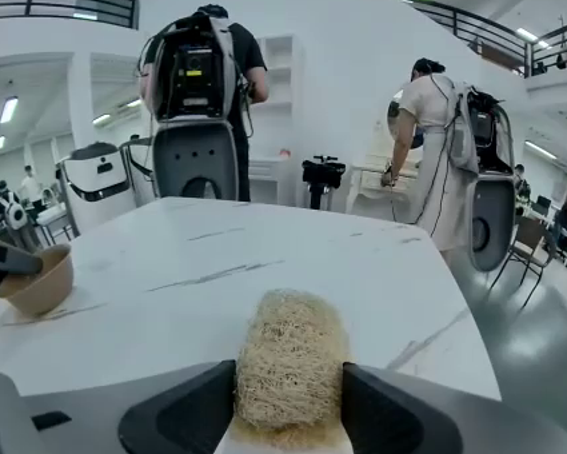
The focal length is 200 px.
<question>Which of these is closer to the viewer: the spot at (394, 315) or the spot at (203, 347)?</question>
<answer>The spot at (203, 347)</answer>
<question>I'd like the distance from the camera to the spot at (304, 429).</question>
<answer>7.0 centimetres</answer>
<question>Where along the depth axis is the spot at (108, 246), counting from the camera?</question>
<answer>29.7 centimetres</answer>
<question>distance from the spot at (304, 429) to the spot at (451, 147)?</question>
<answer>108.9 centimetres</answer>
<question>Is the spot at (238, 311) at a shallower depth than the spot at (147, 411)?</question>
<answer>No</answer>
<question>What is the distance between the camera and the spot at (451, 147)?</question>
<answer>73.0 centimetres</answer>
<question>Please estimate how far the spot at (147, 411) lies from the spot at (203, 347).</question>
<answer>9.9 centimetres</answer>
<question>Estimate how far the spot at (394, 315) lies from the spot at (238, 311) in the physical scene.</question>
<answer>15.0 centimetres</answer>
